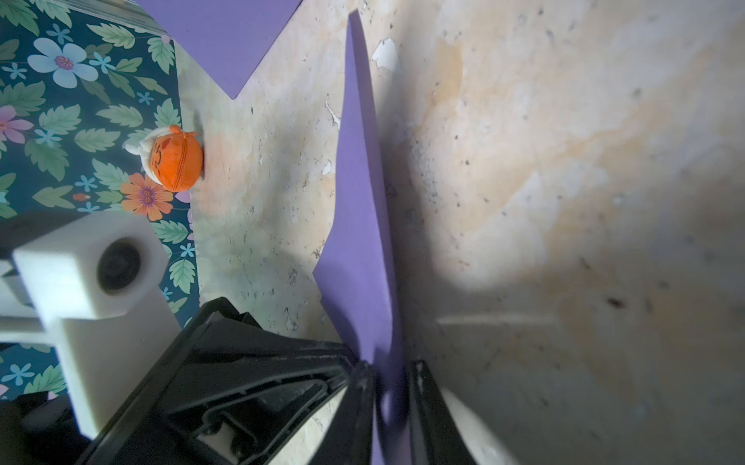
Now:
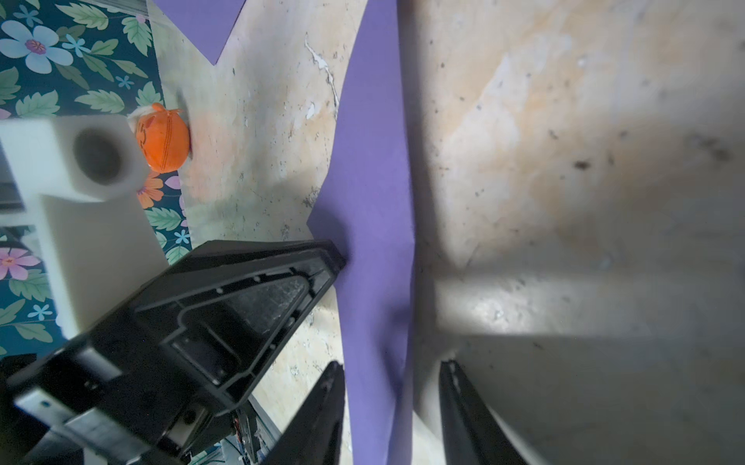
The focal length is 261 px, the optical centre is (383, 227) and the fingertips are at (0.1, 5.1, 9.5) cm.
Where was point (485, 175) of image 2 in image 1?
[508, 282]
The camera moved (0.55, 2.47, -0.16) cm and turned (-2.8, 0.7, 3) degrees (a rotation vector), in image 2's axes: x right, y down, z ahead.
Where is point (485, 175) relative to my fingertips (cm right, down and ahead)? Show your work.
Match in image 1: (508, 282)
Lens distortion: small
Without the rotation = (508, 282) rotated by (2.8, -0.7, -3) degrees = (505, 262)
Shift in y = 262 - 175 = 87 px
Pixels from centre = 262 - 227 = 35 px
Depth = (focal length × move down - pixels from centre × move ahead) / shift = (261 × 2.47 - 35 × (-0.16)) / 87 = (644.67 - (-5.6)) / 87 = 650.27 / 87 = 7.5 cm
Right of the camera = (x - centre x) × depth / focal length = (485 - 383) × 7.5 / 261 = 2.9 cm
Down from the camera = (y - centre y) × depth / focal length = (175 - 227) × 7.5 / 261 = -1.5 cm
Offset = (right, down, depth) - fingertips = (2.9, -1.5, 7.5) - (0.1, 5.1, 9.5) = (2.8, -6.6, -2.0) cm
Between the fingers? no
